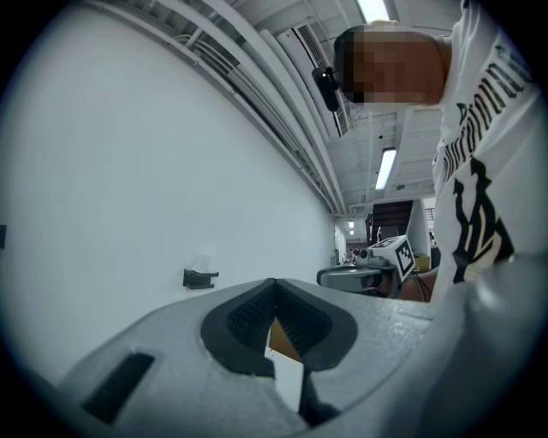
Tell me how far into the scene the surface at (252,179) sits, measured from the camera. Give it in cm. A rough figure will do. 110 cm
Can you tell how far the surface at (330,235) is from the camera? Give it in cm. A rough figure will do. 372 cm
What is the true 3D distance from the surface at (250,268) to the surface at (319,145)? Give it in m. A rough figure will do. 1.56 m
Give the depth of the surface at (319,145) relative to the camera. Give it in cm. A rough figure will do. 141 cm
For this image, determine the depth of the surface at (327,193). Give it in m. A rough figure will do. 2.84 m
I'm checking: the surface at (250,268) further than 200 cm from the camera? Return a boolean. false
